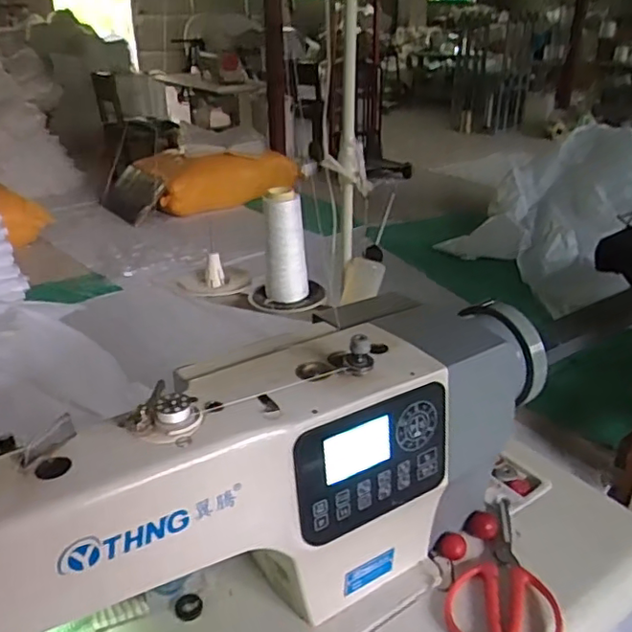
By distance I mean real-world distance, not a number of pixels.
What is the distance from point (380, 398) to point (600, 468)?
1.656 metres

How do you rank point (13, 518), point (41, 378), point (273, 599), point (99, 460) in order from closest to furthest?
1. point (13, 518)
2. point (99, 460)
3. point (273, 599)
4. point (41, 378)

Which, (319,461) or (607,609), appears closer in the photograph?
(319,461)

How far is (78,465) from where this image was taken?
0.382 m

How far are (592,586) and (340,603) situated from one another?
0.803 feet

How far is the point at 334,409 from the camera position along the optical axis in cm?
44.5

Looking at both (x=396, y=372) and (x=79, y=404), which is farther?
(x=79, y=404)

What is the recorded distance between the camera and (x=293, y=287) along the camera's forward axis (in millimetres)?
909

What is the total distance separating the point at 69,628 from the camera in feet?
1.681

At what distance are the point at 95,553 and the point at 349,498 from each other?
194 mm

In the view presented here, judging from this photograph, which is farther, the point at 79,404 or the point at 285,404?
the point at 79,404

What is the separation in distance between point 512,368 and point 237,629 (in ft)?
1.162

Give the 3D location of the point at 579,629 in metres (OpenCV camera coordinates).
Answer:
(0.236, 0.280, 0.525)

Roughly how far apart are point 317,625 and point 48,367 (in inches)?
29.51

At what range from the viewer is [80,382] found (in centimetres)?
110.6

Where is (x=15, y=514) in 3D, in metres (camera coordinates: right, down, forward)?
(-0.175, 0.116, 0.343)

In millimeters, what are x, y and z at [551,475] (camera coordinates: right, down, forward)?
(278, 188, 694)

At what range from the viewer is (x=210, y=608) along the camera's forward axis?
0.544 m

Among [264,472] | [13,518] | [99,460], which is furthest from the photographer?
[264,472]

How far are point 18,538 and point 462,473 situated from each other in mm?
454

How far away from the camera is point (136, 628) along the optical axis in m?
0.521

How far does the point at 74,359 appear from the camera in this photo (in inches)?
45.13

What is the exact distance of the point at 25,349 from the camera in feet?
3.443
